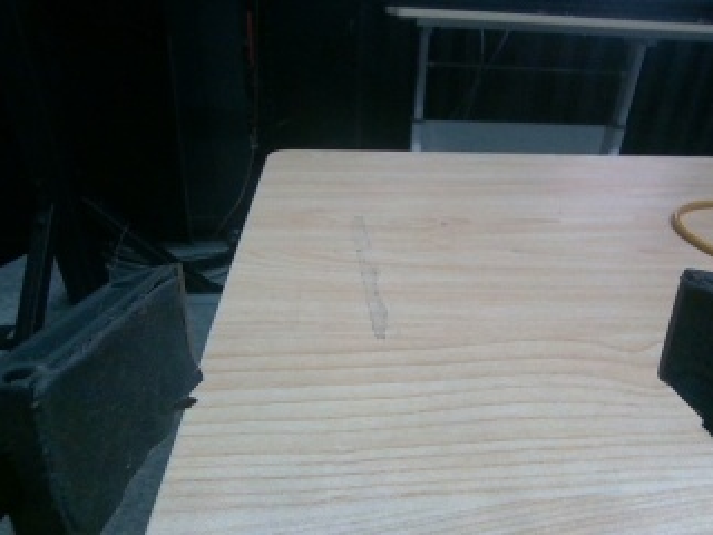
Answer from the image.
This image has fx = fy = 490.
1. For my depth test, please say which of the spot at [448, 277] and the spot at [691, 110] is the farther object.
The spot at [691, 110] sits farther back.
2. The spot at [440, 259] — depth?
Depth: 30.8 cm.
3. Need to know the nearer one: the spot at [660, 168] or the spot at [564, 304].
I'd say the spot at [564, 304].
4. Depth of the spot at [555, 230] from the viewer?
Approximately 35.3 cm.
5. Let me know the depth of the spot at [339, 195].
Depth: 40.9 cm.
